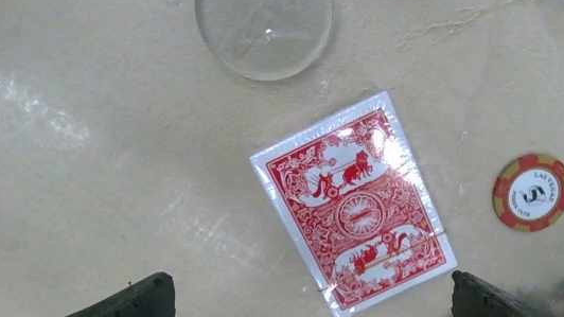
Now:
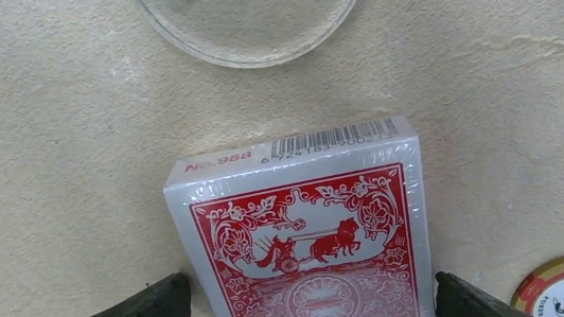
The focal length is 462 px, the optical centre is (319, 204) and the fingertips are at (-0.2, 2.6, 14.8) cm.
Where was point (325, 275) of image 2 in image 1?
[356, 194]
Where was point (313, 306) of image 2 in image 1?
[354, 220]
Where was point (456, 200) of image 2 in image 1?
[429, 136]
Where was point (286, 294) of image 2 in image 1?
[335, 214]
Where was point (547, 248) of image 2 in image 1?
[501, 156]
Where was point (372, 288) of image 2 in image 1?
[389, 197]
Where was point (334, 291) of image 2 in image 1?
[365, 205]
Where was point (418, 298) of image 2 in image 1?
[420, 197]
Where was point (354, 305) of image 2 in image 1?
[380, 213]
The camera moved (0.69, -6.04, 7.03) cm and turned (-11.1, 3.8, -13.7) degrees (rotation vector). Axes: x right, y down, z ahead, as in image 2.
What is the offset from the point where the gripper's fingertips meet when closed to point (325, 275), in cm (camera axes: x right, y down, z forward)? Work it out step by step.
Match in image 1: (356, 194)
Lens distortion: small
With the camera's turn undone = (356, 194) rotated by (11.1, -3.8, 13.7) degrees = (338, 110)
Disparity in y = 110 - 275 = -165 px
Pixels from centre = 110 - 204 = -94 px
Depth = (focal length × move down - pixels from centre × move ahead) / disparity = (462 × (-6.04) - (-94) × 7.03) / (-165) = (-2790.48 - (-660.82)) / (-165) = -2129.66 / (-165) = 12.9 cm
Right of the camera = (x - centre x) × depth / focal length = (325 - 319) × 12.9 / 462 = 0.2 cm
Down from the camera = (y - centre y) × depth / focal length = (275 - 204) × 12.9 / 462 = 2.0 cm
Offset = (right, down, depth) - fingertips = (0.2, 2.0, 12.9) - (-0.2, 2.6, 14.8) = (0.4, -0.6, -1.9) cm
Between the fingers? no
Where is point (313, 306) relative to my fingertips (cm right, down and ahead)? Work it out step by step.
Match in image 1: (354, 220)
Lens distortion: small
With the camera's turn undone = (354, 220) rotated by (11.1, -3.8, 13.7) degrees = (330, 135)
Disparity in y = 135 - 306 = -171 px
Pixels from centre = 135 - 204 = -69 px
Depth = (focal length × move down - pixels from centre × move ahead) / disparity = (462 × (-6.04) - (-69) × 7.03) / (-171) = (-2790.48 - (-485.07)) / (-171) = -2305.41 / (-171) = 13.5 cm
Right of the camera = (x - centre x) × depth / focal length = (313 - 319) × 13.5 / 462 = -0.2 cm
Down from the camera = (y - centre y) × depth / focal length = (306 - 204) × 13.5 / 462 = 3.0 cm
Offset = (right, down, depth) - fingertips = (-0.2, 3.0, 13.5) - (-0.2, 2.6, 14.8) = (0.0, 0.4, -1.3) cm
Between the fingers? yes
